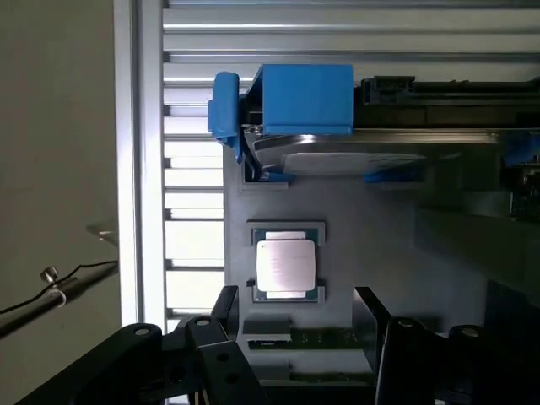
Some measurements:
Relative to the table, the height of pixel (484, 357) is 170mm.
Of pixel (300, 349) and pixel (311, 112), pixel (300, 349) is lower.
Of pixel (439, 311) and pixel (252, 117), pixel (439, 311) is lower.
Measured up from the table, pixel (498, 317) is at 18mm.
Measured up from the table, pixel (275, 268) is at 16mm.
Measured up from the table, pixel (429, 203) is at 0mm.
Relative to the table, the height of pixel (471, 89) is 152mm.
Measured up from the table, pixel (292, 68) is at 158mm.
